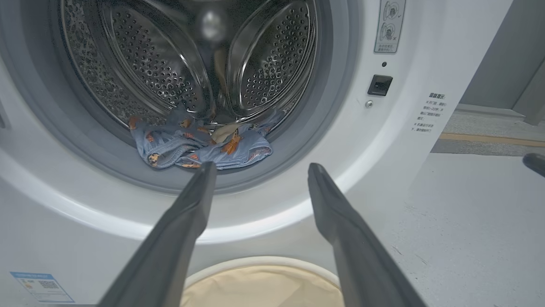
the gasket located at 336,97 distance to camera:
0.275 m.
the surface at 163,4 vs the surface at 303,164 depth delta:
0.215 m.
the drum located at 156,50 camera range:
0.598 m.
